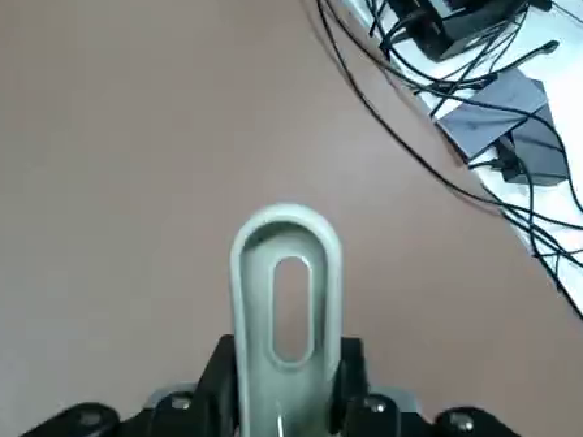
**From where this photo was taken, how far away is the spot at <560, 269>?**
61.1 cm.

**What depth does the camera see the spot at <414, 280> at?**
53.2 cm.

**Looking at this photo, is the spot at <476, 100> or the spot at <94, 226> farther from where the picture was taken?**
The spot at <476, 100>.

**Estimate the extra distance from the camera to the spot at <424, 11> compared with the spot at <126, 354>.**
21.1 cm.

